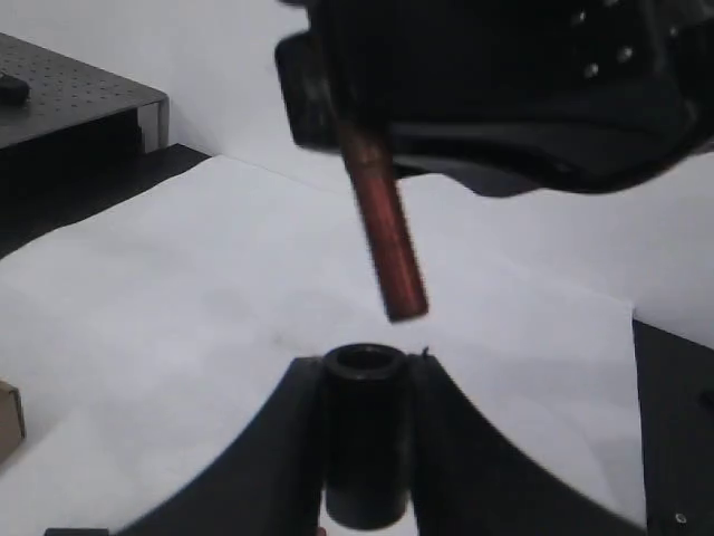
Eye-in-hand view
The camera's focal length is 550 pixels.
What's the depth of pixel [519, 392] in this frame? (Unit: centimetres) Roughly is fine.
It's roughly 50 cm from the lens.

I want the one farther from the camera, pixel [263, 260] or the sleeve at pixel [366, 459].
Pixel [263, 260] is more distant.

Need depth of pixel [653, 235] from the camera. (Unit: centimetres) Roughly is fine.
Somewhere near 61 cm.

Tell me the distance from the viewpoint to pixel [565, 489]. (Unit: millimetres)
Pixel [565, 489] sits about 70 mm away.

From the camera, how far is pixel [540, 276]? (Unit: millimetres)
That's 680 mm.

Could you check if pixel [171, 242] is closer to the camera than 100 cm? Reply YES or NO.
YES

